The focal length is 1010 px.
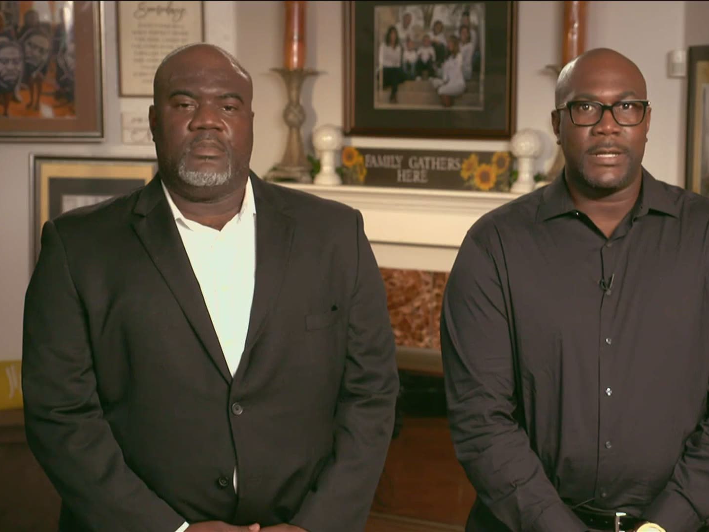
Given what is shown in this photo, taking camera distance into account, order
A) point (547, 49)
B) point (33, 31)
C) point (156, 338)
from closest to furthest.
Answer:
point (156, 338) → point (33, 31) → point (547, 49)

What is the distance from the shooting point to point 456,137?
17.4 feet

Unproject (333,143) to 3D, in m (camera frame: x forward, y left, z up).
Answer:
(5.37, 0.11, 0.65)

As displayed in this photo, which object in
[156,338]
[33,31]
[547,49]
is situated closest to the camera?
[156,338]

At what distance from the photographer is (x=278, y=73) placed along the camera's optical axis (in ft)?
18.4

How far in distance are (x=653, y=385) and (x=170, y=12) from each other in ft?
9.89

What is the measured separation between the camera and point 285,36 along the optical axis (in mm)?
5369

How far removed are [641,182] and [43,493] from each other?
282 centimetres

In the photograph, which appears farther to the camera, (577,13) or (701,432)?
(577,13)

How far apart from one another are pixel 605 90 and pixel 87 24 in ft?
9.13

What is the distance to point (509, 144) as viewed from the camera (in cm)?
521

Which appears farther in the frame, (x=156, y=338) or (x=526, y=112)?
(x=526, y=112)

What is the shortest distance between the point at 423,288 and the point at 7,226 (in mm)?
2097

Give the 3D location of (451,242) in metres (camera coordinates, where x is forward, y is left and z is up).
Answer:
(5.14, -0.49, 0.12)

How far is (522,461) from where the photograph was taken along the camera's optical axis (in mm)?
2013

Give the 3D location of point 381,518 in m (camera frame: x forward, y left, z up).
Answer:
(4.08, -0.11, -1.02)

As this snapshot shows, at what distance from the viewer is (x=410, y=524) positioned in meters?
4.02

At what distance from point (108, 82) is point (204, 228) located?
2392 millimetres

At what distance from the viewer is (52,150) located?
4207 mm

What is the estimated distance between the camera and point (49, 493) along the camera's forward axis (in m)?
4.01

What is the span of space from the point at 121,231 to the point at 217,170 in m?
0.23

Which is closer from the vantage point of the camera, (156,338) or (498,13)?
(156,338)

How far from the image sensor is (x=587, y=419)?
2019mm
